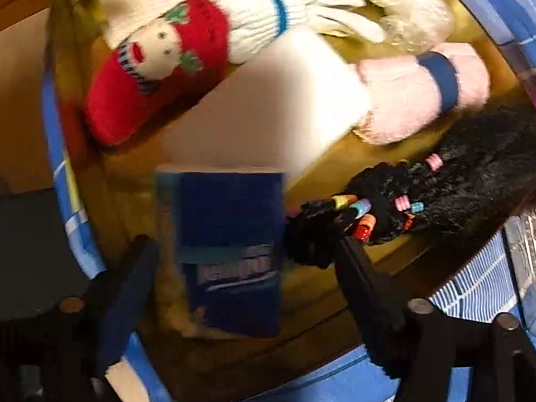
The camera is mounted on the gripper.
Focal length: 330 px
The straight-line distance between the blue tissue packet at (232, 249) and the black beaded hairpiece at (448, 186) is 4 in.
